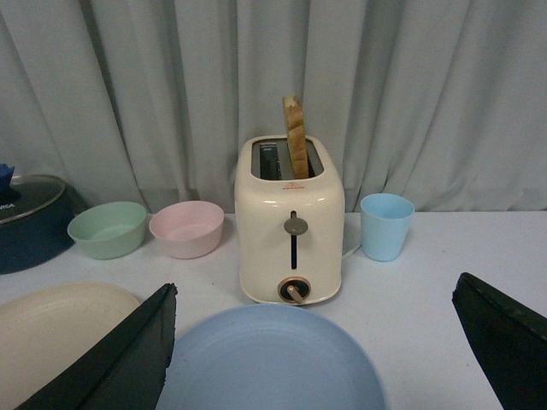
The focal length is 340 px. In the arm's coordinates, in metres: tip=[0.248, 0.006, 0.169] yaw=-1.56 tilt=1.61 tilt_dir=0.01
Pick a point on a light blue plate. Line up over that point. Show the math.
Light blue plate: pixel (269, 363)
Spot straight below the gripper: below the picture
Gap right in the picture: about -0.020 m
Gap up in the picture: about 0.163 m
Picture right, in the arm's axes = (cos(yaw), sin(yaw)) = (cos(-1.56), sin(-1.56)) = (0.011, -1.000)
Picture up, in the arm's axes = (-sin(yaw), cos(yaw)) = (1.000, 0.011)
Move = gap right * picture right + gap up * picture up = -0.020 * (0.011, -1.000) + 0.163 * (1.000, 0.011) = (0.163, 0.022) m
New position = tip + move = (0.248, 0.006) + (0.163, 0.022) = (0.411, 0.028) m
Length of the move = sqrt(0.163^2 + 0.022^2) = 0.164 m
Lined up already (within 0.02 m)? 0.164 >= 0.02, so no
